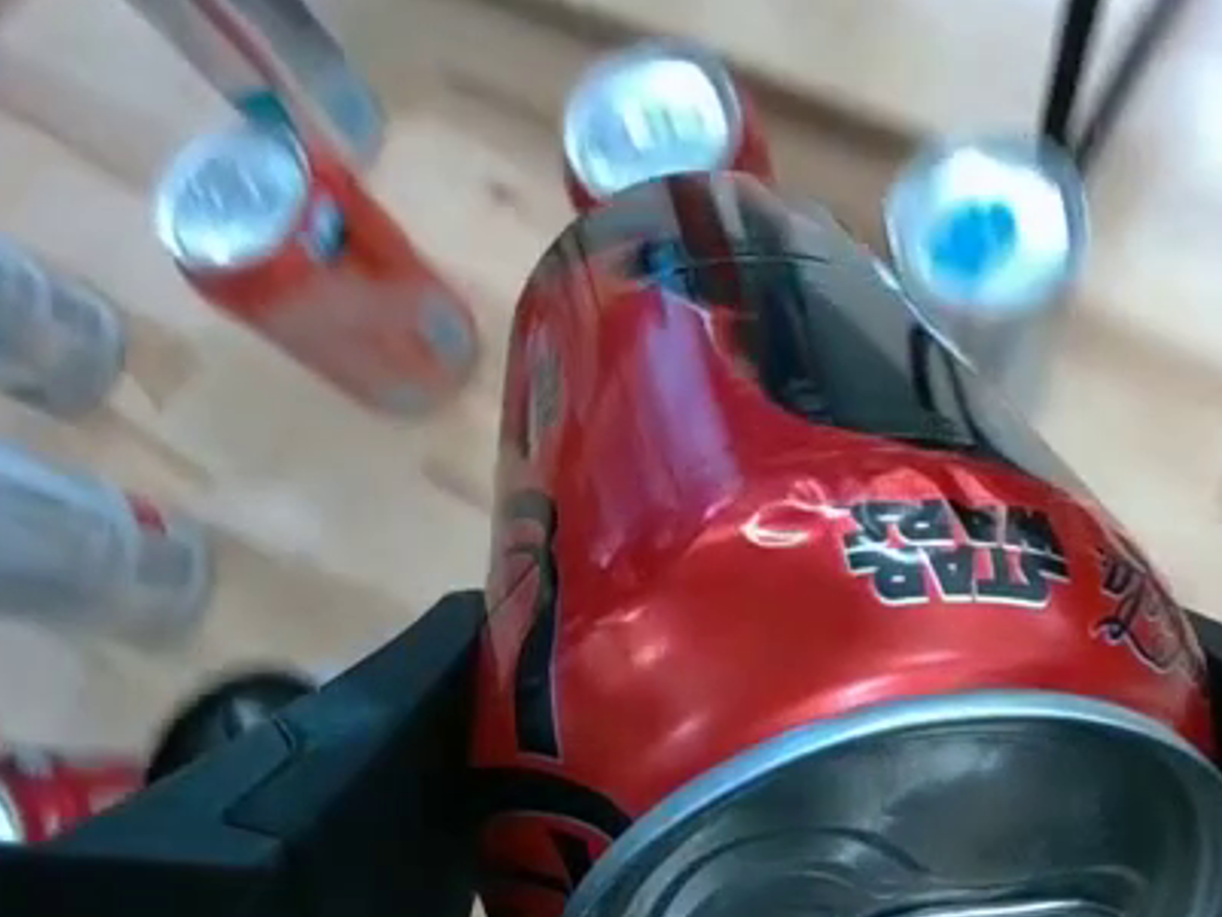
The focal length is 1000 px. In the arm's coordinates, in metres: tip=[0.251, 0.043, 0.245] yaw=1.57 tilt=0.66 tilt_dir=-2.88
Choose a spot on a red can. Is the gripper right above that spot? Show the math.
Red can: pixel (870, 821)
Going straight down, the gripper lands at: (848, 648)
Error right in the image ≈ 0.006 m
Error up in the image ≈ -0.016 m
Image right, in the arm's axes = (cos(yaw), sin(yaw)) = (cos(1.57), sin(1.57)) = (0.001, 1.000)
Image up, in the arm's axes = (-sin(yaw), cos(yaw)) = (-1.000, 0.001)
Move = error right · image right + error up · image up = 0.006 · (0.001, 1.000) + (-0.016) · (-1.000, 0.001) = (0.016, 0.006) m
Target = tip + move = (0.251, 0.043) + (0.016, 0.006) = (0.267, 0.049) m
Length of the move = √(0.016² + 0.006²) = 0.017 m
Lined up (within 0.02 m)? 0.017 < 0.02, so yes
